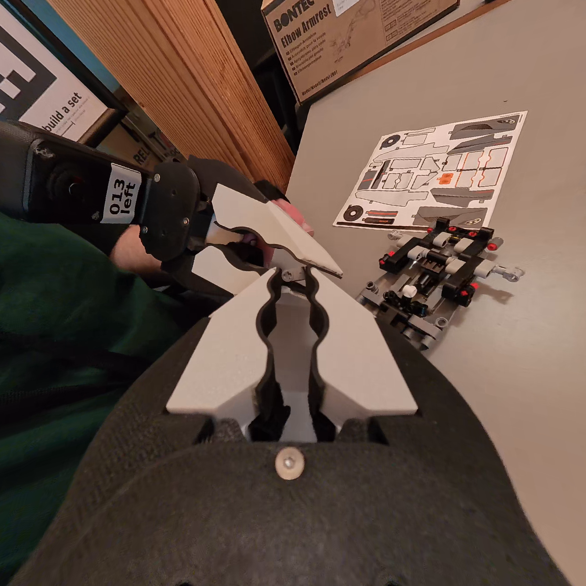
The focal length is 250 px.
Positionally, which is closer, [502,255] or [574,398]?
[574,398]

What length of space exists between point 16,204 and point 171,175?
3.44 inches

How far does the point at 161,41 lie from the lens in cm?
39.4

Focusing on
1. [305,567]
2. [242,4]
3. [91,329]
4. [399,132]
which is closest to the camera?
[305,567]

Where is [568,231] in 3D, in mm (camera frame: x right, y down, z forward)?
(203, -45, 181)

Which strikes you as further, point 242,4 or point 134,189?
point 242,4

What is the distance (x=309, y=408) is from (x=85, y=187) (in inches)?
8.40

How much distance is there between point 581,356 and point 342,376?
0.17 m

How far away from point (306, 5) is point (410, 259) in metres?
0.46

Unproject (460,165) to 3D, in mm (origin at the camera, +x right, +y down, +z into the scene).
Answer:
(173, -132, 255)

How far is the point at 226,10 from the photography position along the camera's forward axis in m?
0.80

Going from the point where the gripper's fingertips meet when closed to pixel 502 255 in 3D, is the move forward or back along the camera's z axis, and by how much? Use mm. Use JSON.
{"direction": "forward", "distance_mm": 42}

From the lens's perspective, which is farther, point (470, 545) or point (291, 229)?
point (291, 229)

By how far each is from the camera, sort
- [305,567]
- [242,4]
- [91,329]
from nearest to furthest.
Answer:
[305,567] → [91,329] → [242,4]

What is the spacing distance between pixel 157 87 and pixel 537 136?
578 millimetres

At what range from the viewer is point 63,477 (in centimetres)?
18.1

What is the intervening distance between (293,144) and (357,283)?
0.81 metres

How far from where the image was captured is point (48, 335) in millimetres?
204

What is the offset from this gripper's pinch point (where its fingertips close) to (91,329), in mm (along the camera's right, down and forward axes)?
(-189, 49, 77)

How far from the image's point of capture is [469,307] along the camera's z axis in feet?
0.62

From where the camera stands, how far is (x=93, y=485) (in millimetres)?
49

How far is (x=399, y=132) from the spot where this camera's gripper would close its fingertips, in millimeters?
298

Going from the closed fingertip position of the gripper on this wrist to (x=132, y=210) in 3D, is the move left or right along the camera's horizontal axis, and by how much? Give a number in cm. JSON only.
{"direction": "left", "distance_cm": 12.0}

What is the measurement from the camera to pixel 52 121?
0.44 metres

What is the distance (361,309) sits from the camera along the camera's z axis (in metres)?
0.10

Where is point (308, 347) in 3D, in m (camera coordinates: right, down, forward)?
(0.015, 0.052, 0.237)

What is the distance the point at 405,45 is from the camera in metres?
0.42
